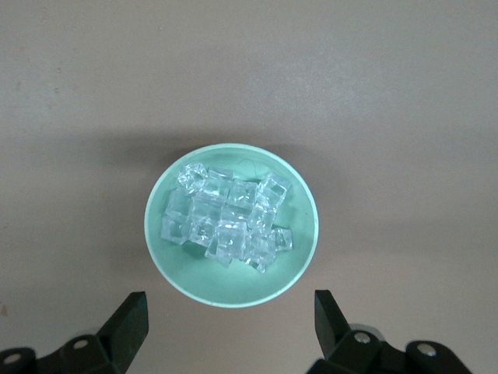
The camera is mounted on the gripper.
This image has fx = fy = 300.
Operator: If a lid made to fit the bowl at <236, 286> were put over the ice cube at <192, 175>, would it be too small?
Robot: No.
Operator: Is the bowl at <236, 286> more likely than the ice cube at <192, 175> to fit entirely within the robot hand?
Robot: No.
